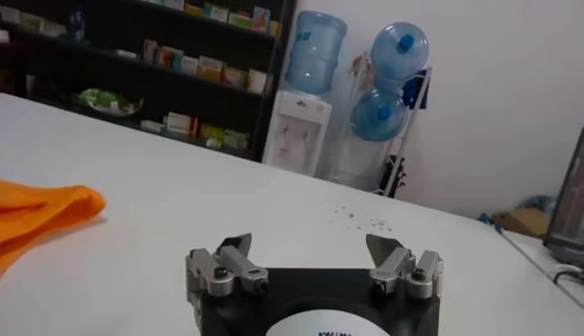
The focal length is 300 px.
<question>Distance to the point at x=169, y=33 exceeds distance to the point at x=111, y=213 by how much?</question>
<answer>57.4in.</answer>
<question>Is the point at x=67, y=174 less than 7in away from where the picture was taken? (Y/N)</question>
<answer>N.</answer>
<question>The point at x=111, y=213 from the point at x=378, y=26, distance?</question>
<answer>70.4in.</answer>
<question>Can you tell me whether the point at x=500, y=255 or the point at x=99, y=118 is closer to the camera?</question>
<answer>The point at x=500, y=255.</answer>
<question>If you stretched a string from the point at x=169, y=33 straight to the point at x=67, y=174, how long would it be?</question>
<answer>66.7in.</answer>
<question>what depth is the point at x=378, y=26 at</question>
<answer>68.8in.</answer>
